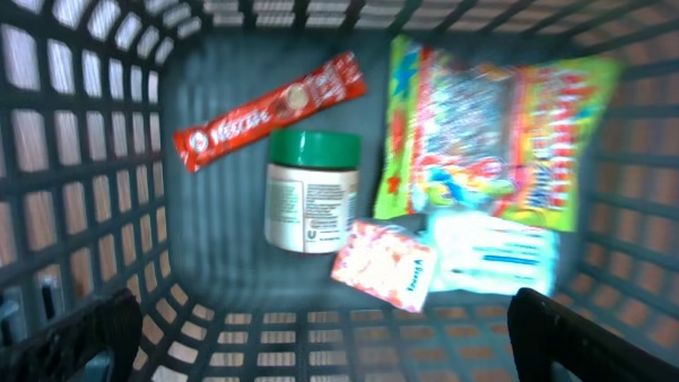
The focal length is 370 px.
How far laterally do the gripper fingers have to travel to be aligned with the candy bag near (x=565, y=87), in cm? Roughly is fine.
For the candy bag near (x=565, y=87): 19 centimeters to the right.

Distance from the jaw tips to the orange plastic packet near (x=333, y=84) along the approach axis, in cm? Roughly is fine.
Roughly 22 centimeters ahead of the tips.

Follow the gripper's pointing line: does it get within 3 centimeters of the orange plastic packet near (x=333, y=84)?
Yes.

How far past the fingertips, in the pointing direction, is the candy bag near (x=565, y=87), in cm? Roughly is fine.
Looks like 23 centimeters.

